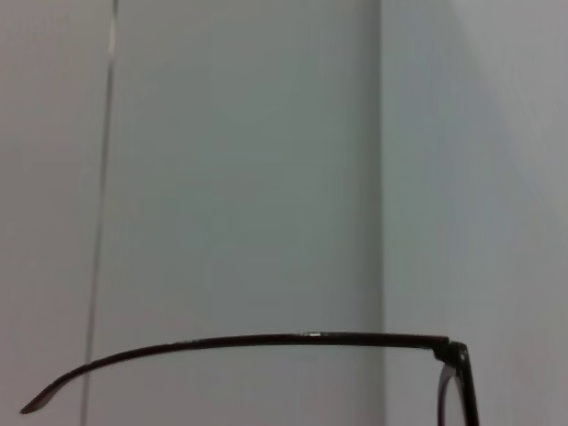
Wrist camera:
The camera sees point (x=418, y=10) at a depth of 850 millimeters.
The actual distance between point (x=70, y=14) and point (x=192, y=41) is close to 144 millimeters.
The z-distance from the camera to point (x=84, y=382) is 772 millimeters.
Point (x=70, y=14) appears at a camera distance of 788 millimeters.
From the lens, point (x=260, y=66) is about 854 millimeters away.
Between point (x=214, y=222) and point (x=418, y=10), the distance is 374 millimeters.
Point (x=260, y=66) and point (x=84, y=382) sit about 440 millimeters from each other.
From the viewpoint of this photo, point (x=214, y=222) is 827 millimeters away.
